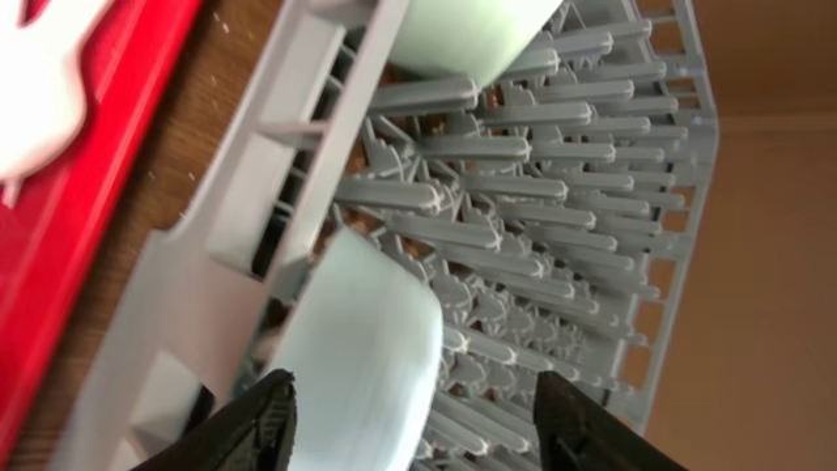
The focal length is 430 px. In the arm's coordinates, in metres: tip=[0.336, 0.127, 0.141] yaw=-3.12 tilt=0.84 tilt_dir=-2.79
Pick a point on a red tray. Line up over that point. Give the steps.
Red tray: at (54, 226)
Going straight down, the gripper lands at: (333, 347)
Gap right in the image ≈ -0.044 m
Gap up in the image ≈ 0.025 m
Image right, in the arm's axes = (cos(yaw), sin(yaw)) = (cos(-3.12), sin(-3.12)) = (-1.000, -0.022)
Image up, in the arm's axes = (-sin(yaw), cos(yaw)) = (0.022, -1.000)
Move = gap right × image right + gap up × image up = -0.044 × (-1.000, -0.022) + 0.025 × (0.022, -1.000) = (0.045, -0.024) m
Goal = tip + move = (0.336, 0.127) + (0.045, -0.024) = (0.381, 0.103) m
Distance to move = √(0.045² + (-0.024)²) = 0.051 m
Lined up before the move (within 0.02 m)? 0.051 ≥ 0.02, so no
